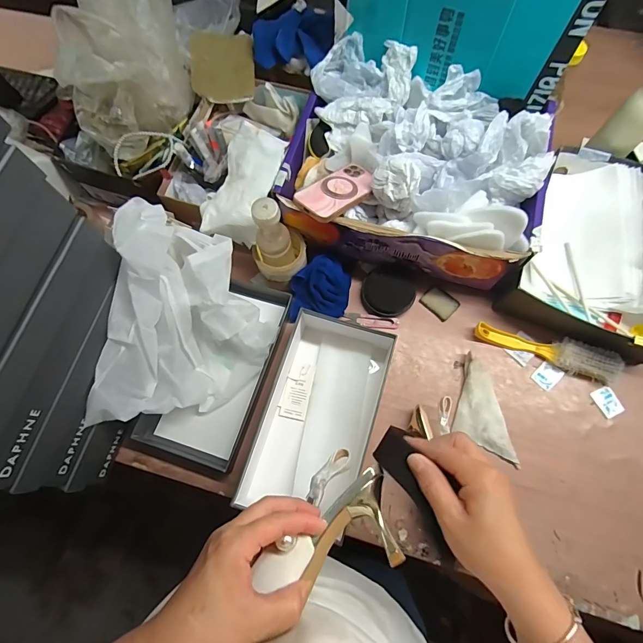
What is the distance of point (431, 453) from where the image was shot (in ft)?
1.090

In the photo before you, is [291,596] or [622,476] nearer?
[291,596]

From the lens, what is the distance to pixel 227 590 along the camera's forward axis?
255 mm

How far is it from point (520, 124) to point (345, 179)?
0.259 metres

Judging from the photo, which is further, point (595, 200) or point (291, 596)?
point (595, 200)

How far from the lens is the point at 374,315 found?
2.145 feet

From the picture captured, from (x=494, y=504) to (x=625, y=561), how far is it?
0.438 m

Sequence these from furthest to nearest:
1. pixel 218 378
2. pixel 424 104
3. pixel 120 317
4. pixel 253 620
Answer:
1. pixel 218 378
2. pixel 424 104
3. pixel 120 317
4. pixel 253 620

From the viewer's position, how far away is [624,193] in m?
0.630

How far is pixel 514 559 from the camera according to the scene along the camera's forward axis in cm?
27.2

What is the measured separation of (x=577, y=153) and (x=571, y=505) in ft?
1.908

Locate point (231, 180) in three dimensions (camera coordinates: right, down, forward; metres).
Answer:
(-0.148, -0.233, 0.615)

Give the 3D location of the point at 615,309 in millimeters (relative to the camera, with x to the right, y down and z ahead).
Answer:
(492, -21, 623)

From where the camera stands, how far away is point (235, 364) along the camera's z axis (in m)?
0.637

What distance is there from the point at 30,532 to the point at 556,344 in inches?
62.15

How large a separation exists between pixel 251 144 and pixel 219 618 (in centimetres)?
59.8

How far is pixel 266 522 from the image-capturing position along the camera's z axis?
0.285 meters

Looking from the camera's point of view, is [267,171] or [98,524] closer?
[267,171]

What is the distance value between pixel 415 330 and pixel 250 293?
1.017 feet

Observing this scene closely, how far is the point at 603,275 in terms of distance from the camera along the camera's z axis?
0.633 meters

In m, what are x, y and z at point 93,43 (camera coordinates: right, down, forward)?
(-0.361, -0.441, 0.590)

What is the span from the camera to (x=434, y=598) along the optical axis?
106.7cm

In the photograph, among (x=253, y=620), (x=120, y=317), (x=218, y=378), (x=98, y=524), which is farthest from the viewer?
(x=98, y=524)
